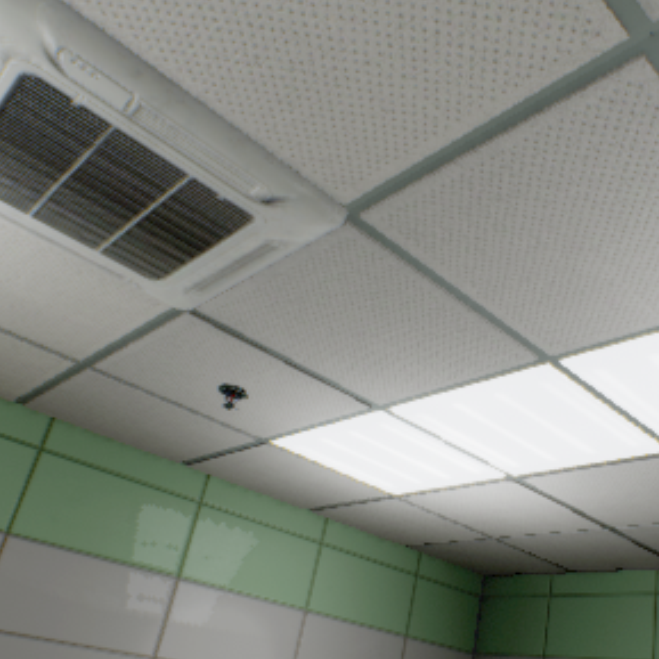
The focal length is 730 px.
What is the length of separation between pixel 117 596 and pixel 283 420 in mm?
1646

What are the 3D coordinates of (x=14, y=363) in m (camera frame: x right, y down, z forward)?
(-1.48, 0.21, 3.95)

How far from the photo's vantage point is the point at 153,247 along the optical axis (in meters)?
2.57

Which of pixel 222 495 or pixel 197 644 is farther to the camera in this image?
pixel 222 495

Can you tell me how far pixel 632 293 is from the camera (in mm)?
2202

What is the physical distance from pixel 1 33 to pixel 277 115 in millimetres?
607

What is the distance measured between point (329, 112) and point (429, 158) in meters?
0.28

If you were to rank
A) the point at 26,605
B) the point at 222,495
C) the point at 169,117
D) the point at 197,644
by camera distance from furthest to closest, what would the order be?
the point at 222,495, the point at 197,644, the point at 26,605, the point at 169,117

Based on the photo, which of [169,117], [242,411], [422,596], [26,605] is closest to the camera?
[169,117]

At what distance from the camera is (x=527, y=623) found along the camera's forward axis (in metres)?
5.72

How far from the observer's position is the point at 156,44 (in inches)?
74.5

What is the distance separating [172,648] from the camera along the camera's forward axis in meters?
4.59

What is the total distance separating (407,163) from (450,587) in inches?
194

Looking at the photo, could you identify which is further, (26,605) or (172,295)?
(26,605)

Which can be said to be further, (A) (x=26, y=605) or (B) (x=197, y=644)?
(B) (x=197, y=644)

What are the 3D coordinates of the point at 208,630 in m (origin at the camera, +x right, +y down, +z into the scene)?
(-0.76, 1.96, 4.75)

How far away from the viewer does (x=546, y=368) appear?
2.74 m

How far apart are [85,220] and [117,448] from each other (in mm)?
2561

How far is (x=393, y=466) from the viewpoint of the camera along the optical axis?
13.6 ft

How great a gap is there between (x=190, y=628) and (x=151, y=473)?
3.33ft

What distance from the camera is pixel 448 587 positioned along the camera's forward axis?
604 centimetres

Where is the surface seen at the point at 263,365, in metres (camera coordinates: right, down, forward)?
(-0.26, 0.18, 3.32)

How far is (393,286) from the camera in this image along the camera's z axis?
251 centimetres
